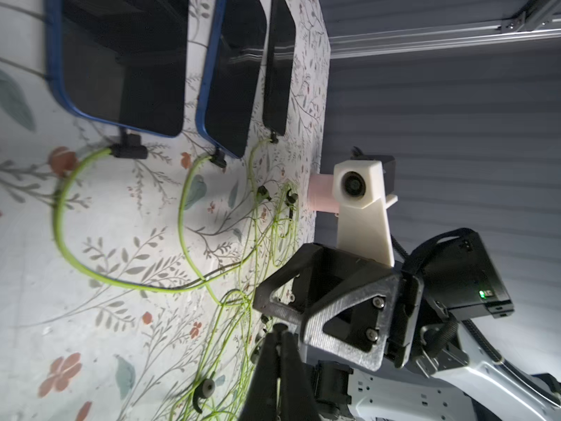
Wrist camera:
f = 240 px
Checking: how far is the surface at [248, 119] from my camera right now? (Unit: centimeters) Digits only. 24.1
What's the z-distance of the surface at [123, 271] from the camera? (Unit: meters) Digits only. 0.135
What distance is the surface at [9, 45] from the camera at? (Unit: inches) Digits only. 3.3
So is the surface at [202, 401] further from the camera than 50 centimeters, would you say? No.
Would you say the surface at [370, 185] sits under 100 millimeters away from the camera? No.
